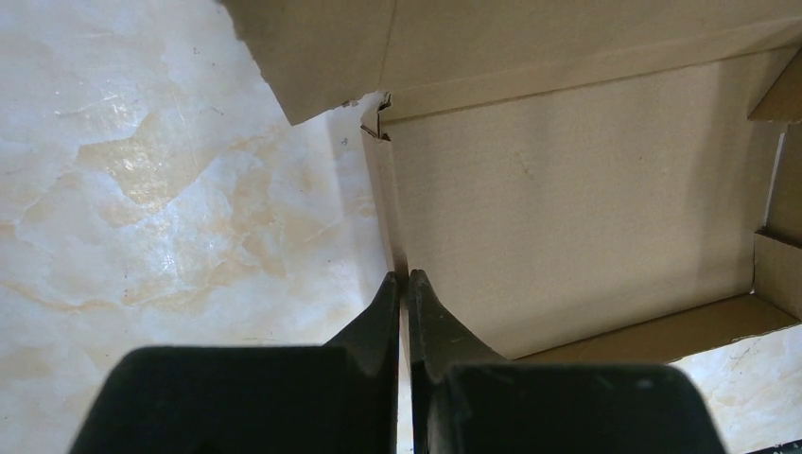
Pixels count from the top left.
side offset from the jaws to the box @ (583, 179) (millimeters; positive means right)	+77
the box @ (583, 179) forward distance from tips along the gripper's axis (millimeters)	50
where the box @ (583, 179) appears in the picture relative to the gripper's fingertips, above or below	above
